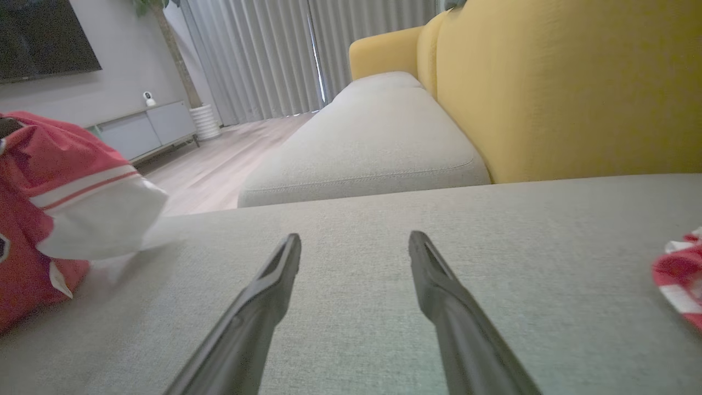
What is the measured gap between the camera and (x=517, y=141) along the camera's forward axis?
0.456 m

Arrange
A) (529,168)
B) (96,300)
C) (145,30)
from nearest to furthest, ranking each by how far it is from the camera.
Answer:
(96,300)
(529,168)
(145,30)

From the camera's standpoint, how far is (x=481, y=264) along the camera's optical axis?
0.703 ft

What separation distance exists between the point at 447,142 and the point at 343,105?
0.745m

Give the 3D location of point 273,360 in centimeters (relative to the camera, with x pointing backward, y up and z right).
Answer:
(-17.6, -9.2, -5.1)

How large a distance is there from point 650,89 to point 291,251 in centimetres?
53.0

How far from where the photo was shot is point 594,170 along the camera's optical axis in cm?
41.4

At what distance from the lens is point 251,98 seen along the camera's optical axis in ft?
12.001

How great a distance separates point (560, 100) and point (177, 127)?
3137mm

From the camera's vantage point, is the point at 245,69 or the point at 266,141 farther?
the point at 245,69

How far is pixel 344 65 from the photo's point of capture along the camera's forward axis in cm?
329.9

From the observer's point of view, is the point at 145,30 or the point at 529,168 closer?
the point at 529,168

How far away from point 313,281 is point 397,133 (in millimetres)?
517

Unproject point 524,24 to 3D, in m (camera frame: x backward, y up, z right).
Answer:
(-0.388, 0.288, 0.255)

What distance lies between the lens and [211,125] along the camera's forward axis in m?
3.165

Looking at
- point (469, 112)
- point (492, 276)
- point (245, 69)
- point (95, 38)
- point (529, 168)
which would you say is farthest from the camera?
point (245, 69)

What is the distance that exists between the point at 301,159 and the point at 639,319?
59.0cm

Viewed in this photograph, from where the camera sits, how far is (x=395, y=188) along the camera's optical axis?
53.5 centimetres

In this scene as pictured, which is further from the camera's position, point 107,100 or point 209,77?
point 209,77

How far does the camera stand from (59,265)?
271mm

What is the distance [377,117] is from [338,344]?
2.491ft

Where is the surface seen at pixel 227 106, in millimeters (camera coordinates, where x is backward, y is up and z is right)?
(-3762, 1579, -1740)

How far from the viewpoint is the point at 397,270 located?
22.5cm
